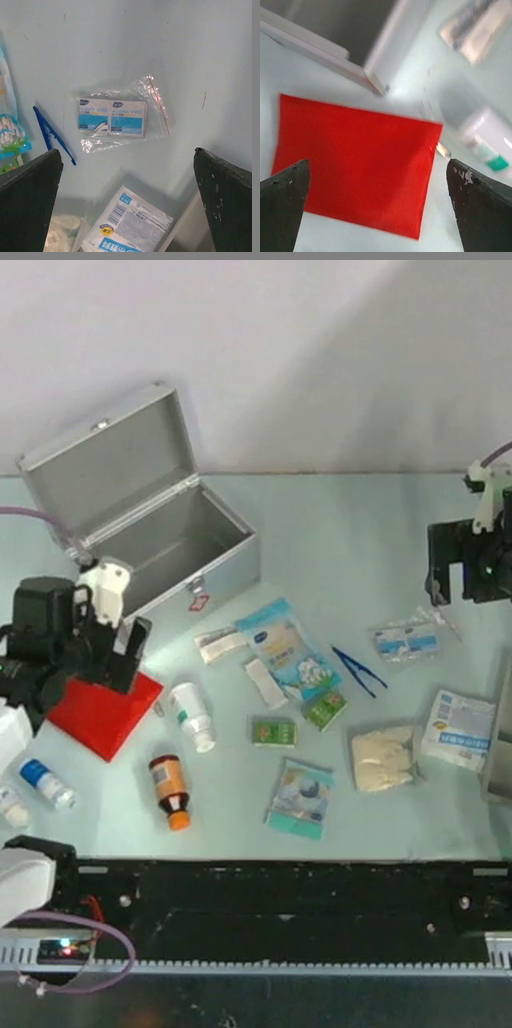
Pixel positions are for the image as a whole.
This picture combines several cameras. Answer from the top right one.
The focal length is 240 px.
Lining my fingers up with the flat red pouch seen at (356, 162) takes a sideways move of 3 cm left.
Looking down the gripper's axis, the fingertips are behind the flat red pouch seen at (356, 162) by 8 cm.
